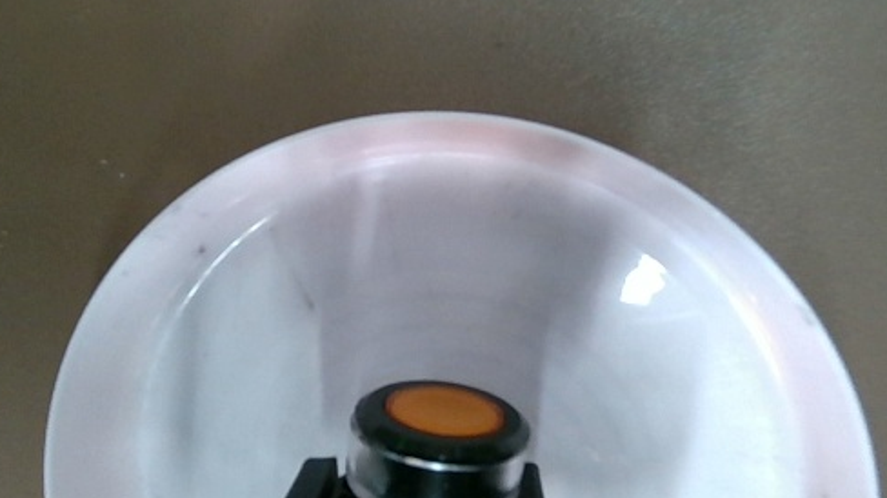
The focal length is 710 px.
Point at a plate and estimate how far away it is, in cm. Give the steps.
Pixel: (506, 255)
Edges: (82, 318), (863, 415)
Size in pixels = sqrt((863 - 82)^2 + (415 - 318)^2) = 787 px
True size: about 17.2 cm
Distance = focal length * true size / size in pixels = 710 * 17.2 / 787 = 15.5 cm
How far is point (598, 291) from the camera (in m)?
0.156
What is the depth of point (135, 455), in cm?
17.1
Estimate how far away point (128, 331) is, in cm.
16.2
